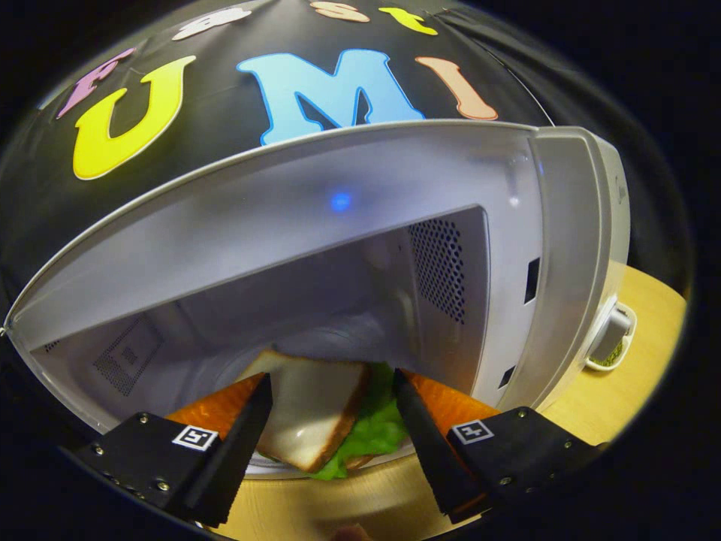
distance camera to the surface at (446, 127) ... 0.056 m
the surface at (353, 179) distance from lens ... 0.056 m
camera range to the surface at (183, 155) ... 0.276 m
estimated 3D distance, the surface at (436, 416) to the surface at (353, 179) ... 0.110 m
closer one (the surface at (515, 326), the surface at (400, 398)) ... the surface at (515, 326)
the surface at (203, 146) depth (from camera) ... 0.286 m
